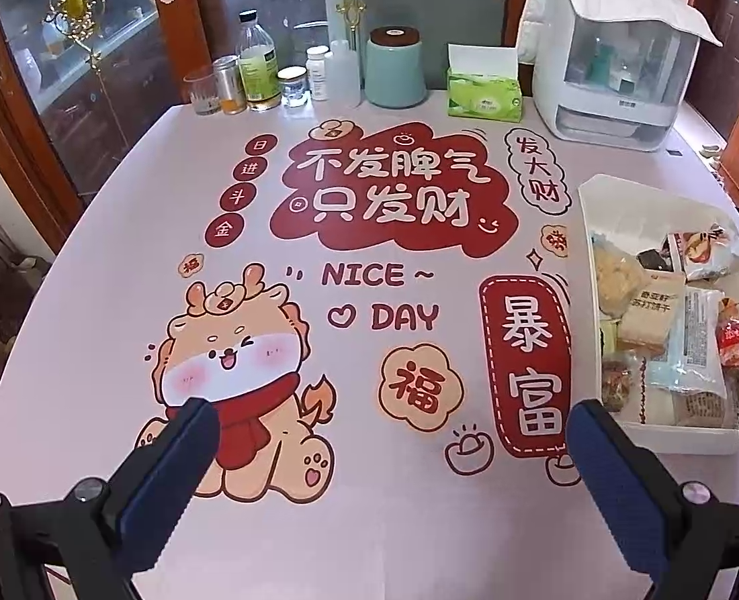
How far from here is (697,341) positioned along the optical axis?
31.2 cm

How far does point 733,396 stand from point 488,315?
0.943 feet

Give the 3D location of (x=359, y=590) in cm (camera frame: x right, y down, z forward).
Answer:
(-1.1, 23.9, 27.7)

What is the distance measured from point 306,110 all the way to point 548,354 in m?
0.593

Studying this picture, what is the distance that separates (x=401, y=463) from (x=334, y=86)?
2.054 feet

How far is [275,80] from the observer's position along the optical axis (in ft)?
2.223

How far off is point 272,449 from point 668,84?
772 mm

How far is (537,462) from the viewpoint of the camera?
1.082 feet

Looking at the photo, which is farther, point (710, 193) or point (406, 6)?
point (406, 6)

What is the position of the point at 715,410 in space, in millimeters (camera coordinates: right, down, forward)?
(331, 111, 284)

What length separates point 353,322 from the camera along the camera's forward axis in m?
0.430

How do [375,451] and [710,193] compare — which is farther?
[710,193]

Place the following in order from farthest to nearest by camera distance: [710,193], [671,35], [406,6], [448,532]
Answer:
[406,6], [710,193], [671,35], [448,532]

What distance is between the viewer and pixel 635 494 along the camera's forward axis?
2.65 inches

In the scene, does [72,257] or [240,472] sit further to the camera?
[72,257]

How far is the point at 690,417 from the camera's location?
0.300 metres

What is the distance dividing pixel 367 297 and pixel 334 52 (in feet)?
1.493

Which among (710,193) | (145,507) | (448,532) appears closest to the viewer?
(145,507)

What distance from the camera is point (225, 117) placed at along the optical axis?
2.346 feet

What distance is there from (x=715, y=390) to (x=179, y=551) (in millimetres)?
518

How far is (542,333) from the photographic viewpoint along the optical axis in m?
0.407

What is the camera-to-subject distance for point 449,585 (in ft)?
0.901

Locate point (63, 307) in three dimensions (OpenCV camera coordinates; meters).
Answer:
(-0.432, 0.015, 0.466)
